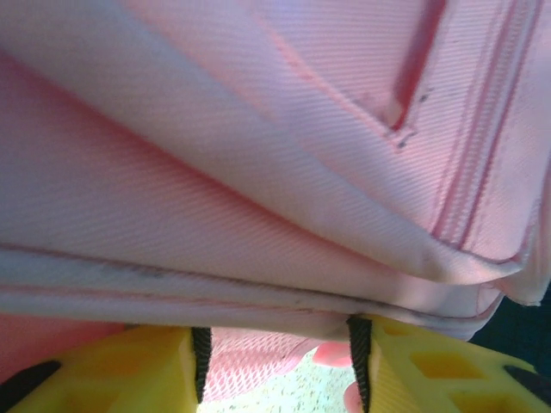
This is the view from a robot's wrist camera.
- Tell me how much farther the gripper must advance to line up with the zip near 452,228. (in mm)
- I'd say 11 mm.
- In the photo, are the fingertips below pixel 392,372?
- No.
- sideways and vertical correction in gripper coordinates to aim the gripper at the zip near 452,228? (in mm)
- The gripper should go 46 mm to the right and 27 mm up.
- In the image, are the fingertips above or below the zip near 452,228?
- In the image, the fingertips are below the zip near 452,228.
